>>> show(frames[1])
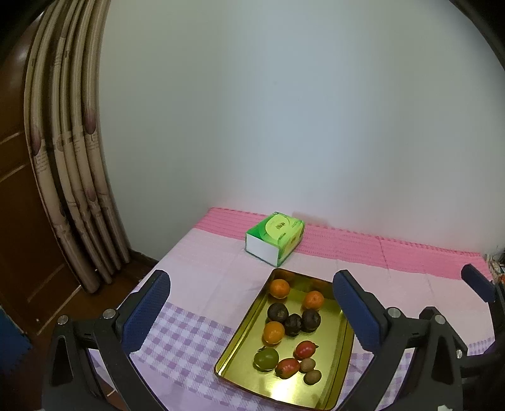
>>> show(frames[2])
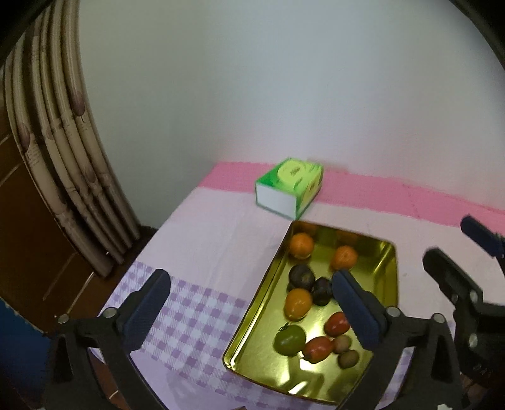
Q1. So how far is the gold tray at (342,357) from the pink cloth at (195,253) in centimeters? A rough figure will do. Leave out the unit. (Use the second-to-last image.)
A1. 40

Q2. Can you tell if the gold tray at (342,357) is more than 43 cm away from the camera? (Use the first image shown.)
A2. No.

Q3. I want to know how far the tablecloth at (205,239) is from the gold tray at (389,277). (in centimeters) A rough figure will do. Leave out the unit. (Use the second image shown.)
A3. 32

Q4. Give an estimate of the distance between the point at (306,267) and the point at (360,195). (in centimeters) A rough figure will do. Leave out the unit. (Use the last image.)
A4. 26

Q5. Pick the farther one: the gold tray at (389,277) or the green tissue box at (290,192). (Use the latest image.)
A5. green tissue box

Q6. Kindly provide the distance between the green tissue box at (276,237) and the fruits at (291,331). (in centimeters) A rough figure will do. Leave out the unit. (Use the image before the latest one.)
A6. 21

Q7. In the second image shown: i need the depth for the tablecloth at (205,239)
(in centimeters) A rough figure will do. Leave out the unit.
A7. 36

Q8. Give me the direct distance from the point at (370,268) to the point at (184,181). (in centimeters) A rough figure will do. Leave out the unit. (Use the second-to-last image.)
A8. 67

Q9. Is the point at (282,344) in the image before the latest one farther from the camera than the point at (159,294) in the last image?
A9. Yes.

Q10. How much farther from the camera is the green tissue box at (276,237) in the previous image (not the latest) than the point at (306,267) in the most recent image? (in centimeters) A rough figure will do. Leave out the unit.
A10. 18

